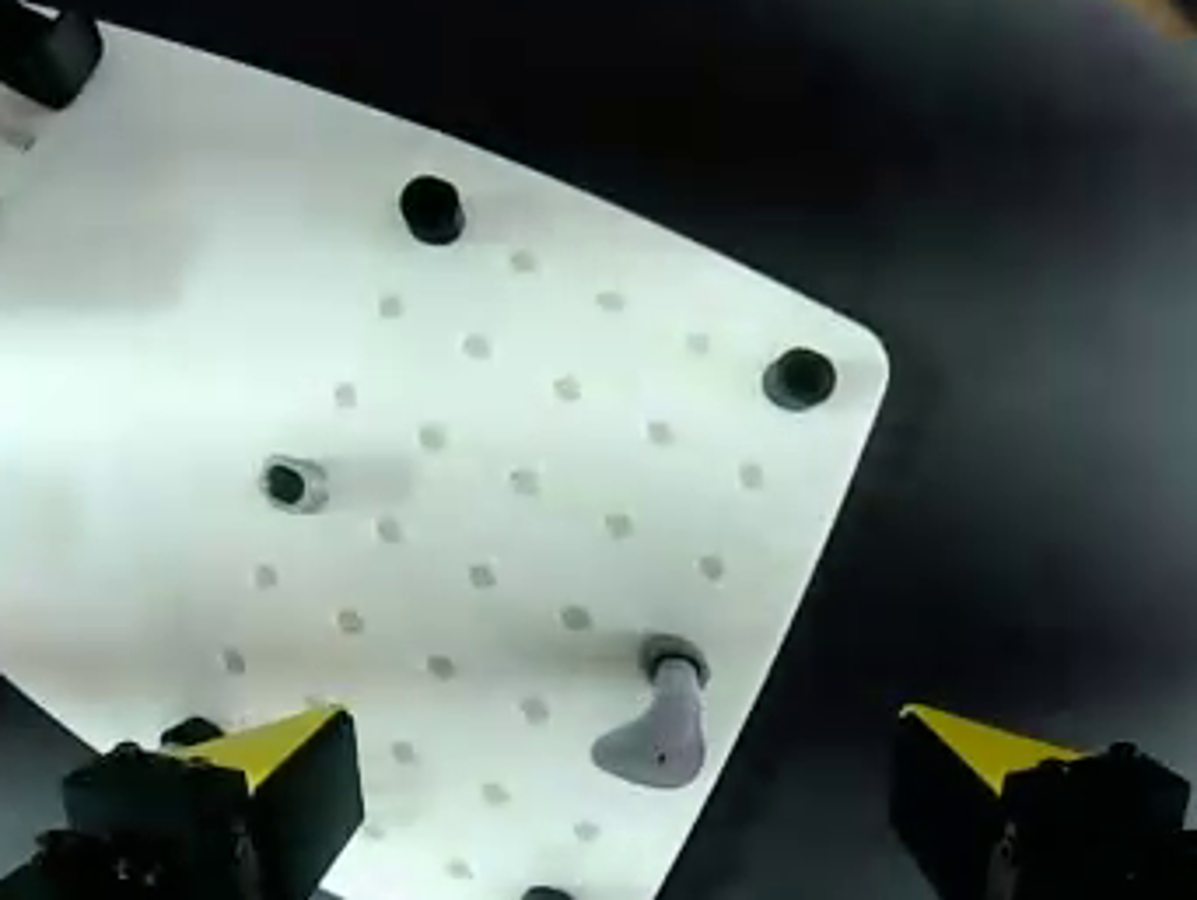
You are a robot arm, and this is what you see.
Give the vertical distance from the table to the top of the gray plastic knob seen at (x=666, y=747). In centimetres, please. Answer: The top of the gray plastic knob seen at (x=666, y=747) is 4.0 centimetres above the table.
